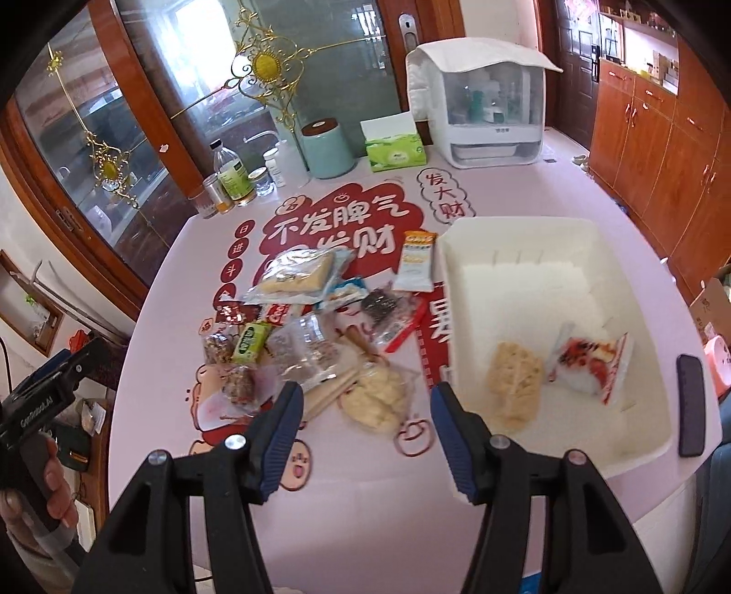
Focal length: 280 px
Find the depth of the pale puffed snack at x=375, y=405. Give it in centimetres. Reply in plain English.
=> Looking through the camera, the pale puffed snack at x=375, y=405 is about 27.7 centimetres away.
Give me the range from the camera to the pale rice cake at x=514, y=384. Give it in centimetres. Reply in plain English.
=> The camera's distance to the pale rice cake at x=514, y=384 comes out to 25.7 centimetres.
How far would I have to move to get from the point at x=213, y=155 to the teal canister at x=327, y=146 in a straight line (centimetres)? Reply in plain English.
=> Going straight from the point at x=213, y=155 to the teal canister at x=327, y=146 covers 35.5 centimetres.
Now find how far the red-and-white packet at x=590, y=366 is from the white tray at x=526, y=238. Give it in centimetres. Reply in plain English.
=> The distance from the white tray at x=526, y=238 to the red-and-white packet at x=590, y=366 is 19.0 centimetres.
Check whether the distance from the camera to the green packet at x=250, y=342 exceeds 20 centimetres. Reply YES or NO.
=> YES
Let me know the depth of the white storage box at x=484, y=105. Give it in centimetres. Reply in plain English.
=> The white storage box at x=484, y=105 lies at roughly 40.7 centimetres from the camera.
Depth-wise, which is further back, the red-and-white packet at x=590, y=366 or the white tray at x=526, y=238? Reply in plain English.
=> As for the red-and-white packet at x=590, y=366 and the white tray at x=526, y=238, the farther away is the white tray.
